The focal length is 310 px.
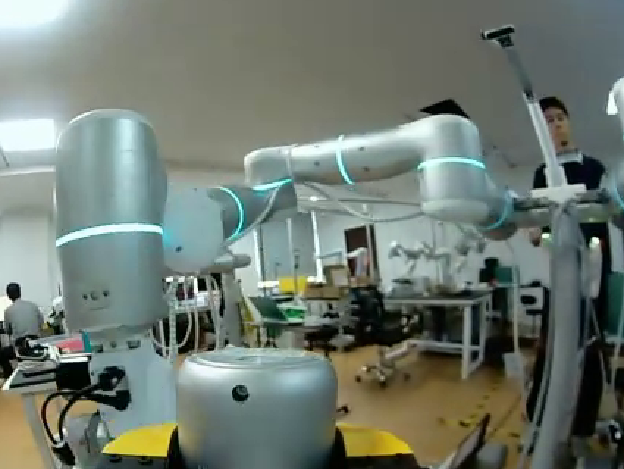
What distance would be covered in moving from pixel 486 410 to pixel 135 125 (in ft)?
8.146

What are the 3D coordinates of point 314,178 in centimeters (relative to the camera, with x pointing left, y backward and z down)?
(-0.8, -63.5, -11.5)

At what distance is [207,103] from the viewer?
2.531 meters

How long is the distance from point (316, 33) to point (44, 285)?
441.6 cm

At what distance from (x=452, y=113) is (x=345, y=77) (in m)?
1.328

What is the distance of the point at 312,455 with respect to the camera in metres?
0.068

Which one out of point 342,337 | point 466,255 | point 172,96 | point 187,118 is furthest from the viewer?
point 342,337

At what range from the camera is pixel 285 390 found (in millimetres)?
69

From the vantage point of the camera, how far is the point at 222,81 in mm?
2257

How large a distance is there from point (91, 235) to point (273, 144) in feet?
11.820

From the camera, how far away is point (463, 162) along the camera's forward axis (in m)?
0.466

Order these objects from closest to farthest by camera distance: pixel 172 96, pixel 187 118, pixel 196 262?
pixel 196 262
pixel 172 96
pixel 187 118

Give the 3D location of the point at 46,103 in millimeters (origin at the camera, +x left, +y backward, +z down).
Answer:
(2055, -1693, -1237)

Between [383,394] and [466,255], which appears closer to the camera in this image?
[383,394]

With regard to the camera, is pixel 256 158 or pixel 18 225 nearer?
pixel 256 158

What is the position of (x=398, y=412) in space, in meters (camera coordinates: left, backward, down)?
(-0.692, -1.971, 1.266)

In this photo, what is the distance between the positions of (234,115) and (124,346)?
9.742 feet

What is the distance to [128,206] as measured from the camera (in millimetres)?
206

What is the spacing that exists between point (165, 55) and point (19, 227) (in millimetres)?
3439

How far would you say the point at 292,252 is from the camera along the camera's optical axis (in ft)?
16.363

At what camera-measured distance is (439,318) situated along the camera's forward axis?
3.377 meters

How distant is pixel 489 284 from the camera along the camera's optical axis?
3.780 meters

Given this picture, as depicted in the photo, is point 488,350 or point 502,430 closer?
point 502,430
